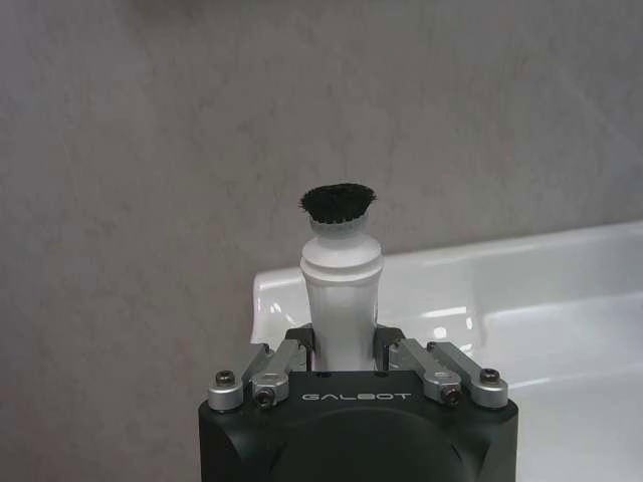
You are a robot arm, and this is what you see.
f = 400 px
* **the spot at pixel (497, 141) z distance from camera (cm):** 36.1
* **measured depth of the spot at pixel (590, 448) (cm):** 29.8
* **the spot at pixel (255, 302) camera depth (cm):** 38.4
